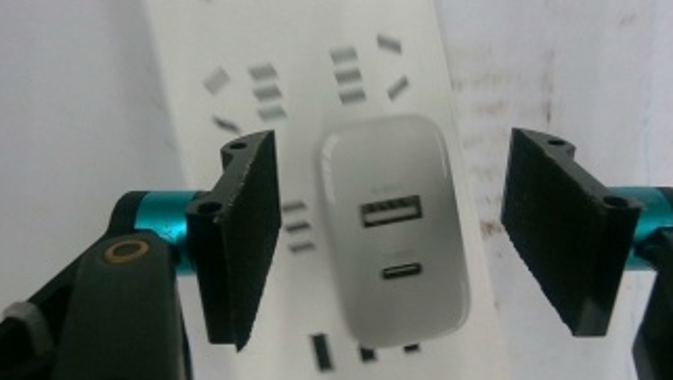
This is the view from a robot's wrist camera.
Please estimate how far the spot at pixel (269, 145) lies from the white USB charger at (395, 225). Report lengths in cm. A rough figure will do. 5 centimetres
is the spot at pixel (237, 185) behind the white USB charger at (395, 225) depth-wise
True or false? false
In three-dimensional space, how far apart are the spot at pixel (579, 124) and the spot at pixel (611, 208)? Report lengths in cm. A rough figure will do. 11 centimetres
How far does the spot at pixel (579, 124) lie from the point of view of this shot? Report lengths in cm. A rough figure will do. 17 centimetres
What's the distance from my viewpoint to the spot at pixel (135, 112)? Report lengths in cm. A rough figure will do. 17 centimetres
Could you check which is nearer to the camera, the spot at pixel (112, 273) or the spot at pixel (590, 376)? the spot at pixel (112, 273)
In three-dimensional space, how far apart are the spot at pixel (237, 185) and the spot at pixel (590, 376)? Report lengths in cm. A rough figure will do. 16 centimetres
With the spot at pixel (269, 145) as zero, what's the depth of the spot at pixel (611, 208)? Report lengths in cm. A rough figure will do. -4 centimetres
